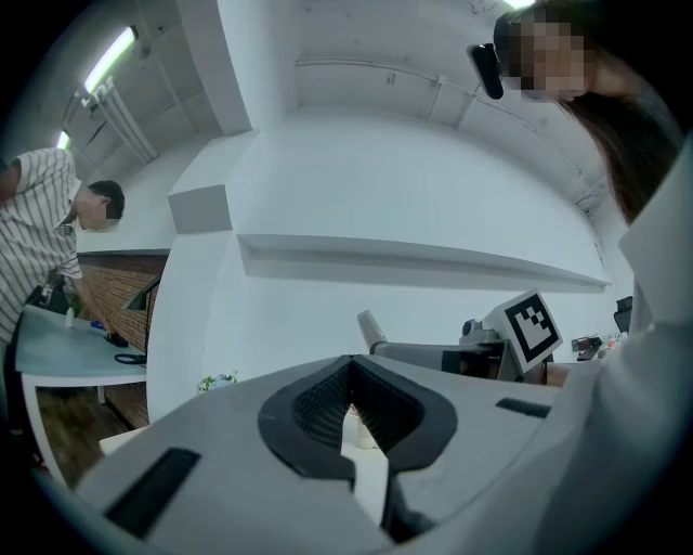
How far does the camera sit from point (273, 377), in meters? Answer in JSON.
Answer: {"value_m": 0.07}
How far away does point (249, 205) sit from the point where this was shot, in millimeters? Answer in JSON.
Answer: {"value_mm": 717}
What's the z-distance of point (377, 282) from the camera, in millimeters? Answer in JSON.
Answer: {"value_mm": 780}
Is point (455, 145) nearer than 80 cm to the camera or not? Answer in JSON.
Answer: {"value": false}
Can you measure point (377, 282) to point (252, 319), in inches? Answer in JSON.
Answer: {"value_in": 24}
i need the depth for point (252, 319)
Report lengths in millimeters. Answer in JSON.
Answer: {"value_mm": 695}
